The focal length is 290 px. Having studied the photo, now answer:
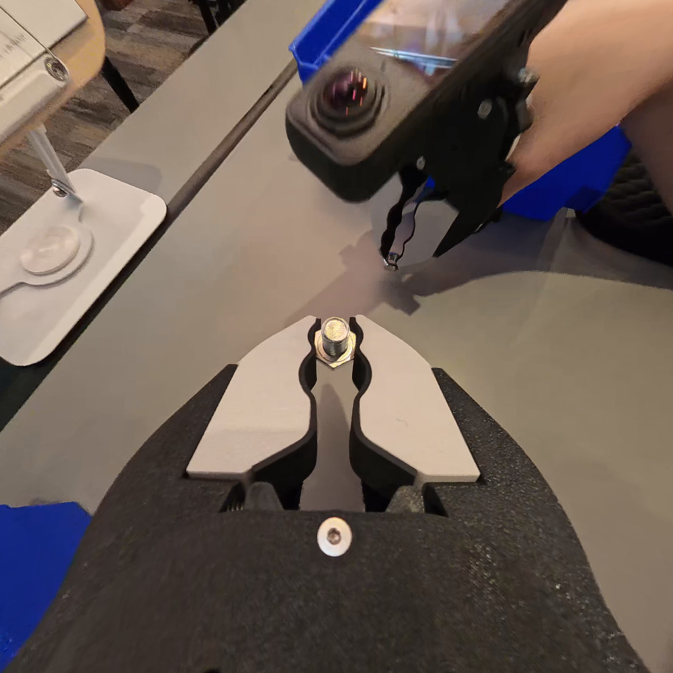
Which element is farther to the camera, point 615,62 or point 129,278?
point 129,278

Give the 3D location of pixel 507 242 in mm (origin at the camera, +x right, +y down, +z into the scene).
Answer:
(172, -95, 286)

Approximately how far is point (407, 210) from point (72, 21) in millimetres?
296

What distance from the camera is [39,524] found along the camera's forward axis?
18.8 cm

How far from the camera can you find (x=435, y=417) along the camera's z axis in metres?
0.077

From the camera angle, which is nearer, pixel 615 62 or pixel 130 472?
pixel 130 472

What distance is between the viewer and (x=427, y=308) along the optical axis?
0.268m

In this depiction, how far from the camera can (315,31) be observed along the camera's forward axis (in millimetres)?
266

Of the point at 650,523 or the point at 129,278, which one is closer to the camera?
the point at 650,523

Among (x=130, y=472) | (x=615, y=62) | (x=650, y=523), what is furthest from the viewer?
(x=650, y=523)

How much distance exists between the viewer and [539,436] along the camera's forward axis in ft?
0.735

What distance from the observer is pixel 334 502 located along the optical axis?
8.60 inches

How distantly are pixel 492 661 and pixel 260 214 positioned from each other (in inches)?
13.92

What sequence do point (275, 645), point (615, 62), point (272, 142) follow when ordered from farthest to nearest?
point (272, 142) → point (615, 62) → point (275, 645)

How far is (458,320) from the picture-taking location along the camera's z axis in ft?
0.860

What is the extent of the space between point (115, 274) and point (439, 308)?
1.097 ft

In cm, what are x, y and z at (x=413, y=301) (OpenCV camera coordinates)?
(7.3, -3.3, 27.2)

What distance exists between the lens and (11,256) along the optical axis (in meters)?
0.319

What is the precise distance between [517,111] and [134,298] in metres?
0.339

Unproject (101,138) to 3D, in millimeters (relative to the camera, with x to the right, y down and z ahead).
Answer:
(-1243, -1048, 1513)

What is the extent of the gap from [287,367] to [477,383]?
0.202m

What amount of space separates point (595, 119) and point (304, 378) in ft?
0.642

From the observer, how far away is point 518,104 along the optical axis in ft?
0.397
